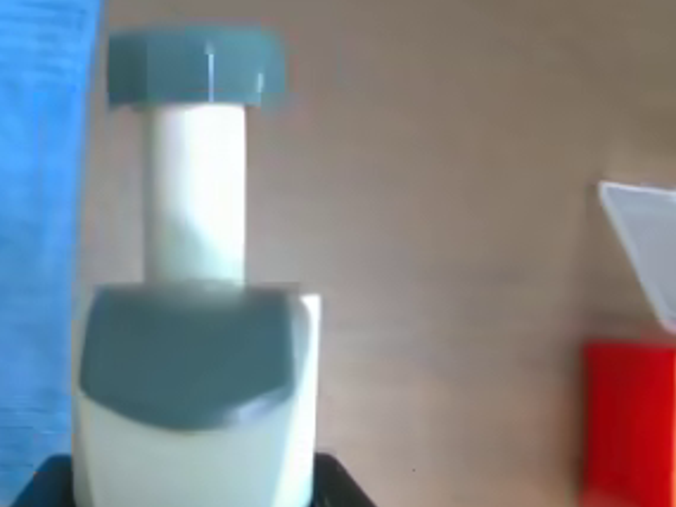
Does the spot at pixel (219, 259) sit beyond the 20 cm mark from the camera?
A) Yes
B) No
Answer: B
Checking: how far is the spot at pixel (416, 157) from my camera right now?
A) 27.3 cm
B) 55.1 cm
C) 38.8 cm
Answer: C
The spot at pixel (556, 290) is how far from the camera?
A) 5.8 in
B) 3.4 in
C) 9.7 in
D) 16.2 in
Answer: D
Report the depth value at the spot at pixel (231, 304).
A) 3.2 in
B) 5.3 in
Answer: A
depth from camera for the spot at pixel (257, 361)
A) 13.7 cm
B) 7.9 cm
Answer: B
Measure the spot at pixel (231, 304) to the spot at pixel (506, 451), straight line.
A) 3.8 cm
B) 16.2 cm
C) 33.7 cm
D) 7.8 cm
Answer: C
